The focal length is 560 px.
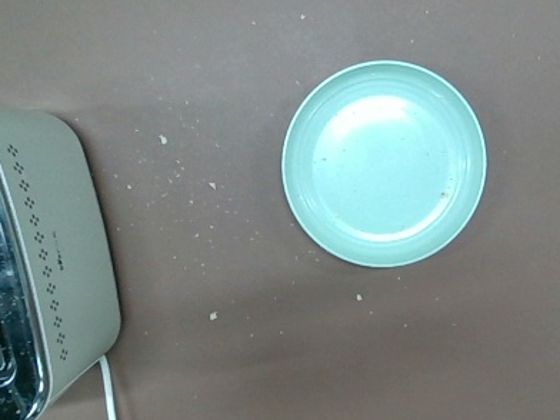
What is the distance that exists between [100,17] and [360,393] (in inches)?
18.21

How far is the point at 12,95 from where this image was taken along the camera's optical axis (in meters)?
0.57

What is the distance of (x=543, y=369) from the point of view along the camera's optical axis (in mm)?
569

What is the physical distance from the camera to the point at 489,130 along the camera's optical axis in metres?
0.55

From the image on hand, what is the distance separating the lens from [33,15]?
561 millimetres

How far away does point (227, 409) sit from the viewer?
0.59 m

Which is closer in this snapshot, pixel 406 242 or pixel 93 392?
pixel 406 242

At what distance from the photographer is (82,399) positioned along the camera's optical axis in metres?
0.60

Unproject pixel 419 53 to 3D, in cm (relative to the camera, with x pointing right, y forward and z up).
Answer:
(13.9, 54.6, 15.5)

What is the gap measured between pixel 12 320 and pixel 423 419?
0.41 meters

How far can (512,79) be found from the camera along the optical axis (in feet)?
1.78

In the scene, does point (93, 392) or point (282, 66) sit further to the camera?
point (93, 392)

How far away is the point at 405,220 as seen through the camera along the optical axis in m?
0.56

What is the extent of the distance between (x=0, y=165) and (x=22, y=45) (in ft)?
0.70

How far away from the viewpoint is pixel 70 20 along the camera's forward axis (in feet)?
1.84

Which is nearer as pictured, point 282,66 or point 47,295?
point 47,295

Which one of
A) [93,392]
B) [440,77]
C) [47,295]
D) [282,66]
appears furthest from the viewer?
[93,392]

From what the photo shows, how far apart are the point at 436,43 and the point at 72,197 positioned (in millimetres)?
373

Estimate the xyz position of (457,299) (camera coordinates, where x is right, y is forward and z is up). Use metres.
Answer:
(0.188, 0.567, -0.094)

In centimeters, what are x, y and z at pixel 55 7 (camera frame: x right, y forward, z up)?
(-21.5, 55.9, 19.4)

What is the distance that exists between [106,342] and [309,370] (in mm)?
206

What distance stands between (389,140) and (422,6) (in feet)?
0.44

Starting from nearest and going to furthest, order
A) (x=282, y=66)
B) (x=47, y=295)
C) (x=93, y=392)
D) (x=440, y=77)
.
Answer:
1. (x=47, y=295)
2. (x=440, y=77)
3. (x=282, y=66)
4. (x=93, y=392)
